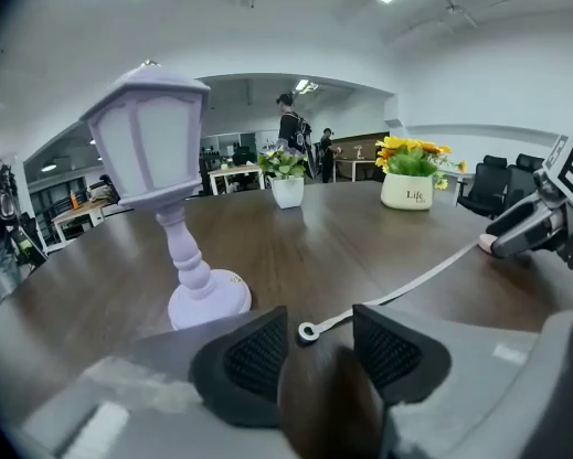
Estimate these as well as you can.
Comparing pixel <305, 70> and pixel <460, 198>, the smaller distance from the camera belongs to pixel <460, 198>.
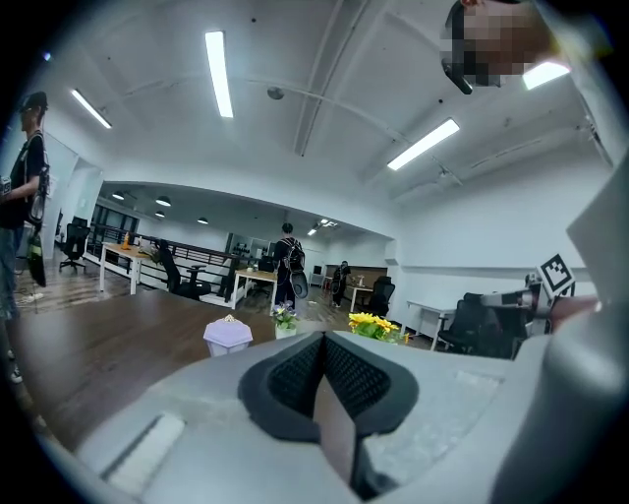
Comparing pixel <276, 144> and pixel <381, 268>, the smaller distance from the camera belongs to pixel <276, 144>.
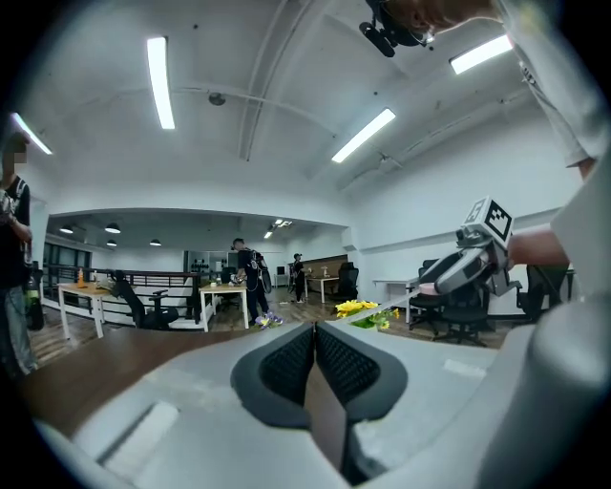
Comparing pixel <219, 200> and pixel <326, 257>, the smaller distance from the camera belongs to pixel <219, 200>.
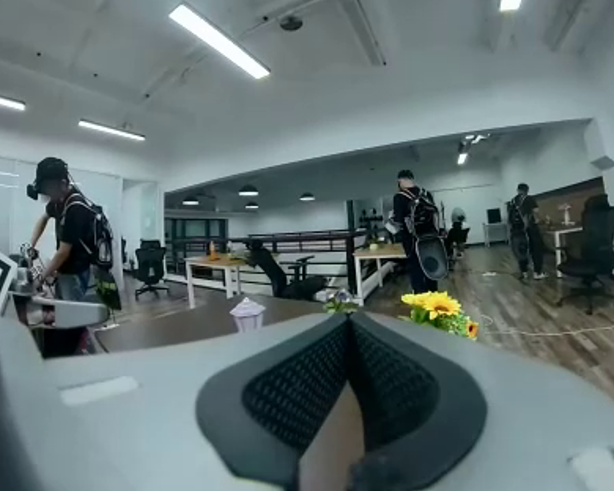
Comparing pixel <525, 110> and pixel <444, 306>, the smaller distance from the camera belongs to pixel <444, 306>.
